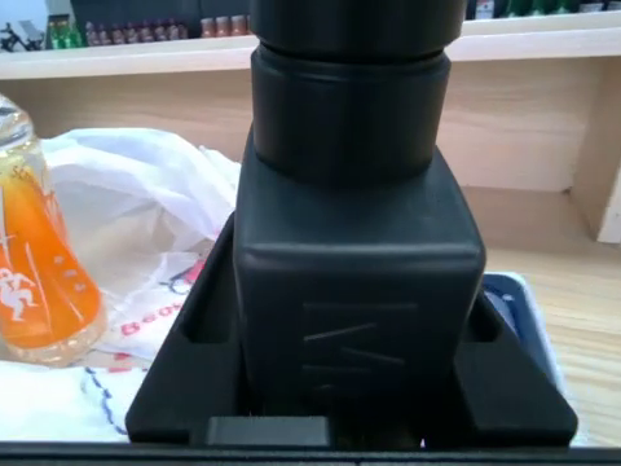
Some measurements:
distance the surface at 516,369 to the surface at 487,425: 0.6 inches
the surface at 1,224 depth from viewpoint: 9.7 inches
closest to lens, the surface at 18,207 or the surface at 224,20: The surface at 18,207
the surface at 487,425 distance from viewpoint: 2.5 inches
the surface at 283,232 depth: 2.3 inches
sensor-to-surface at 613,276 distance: 13.5 inches
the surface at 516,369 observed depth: 2.9 inches
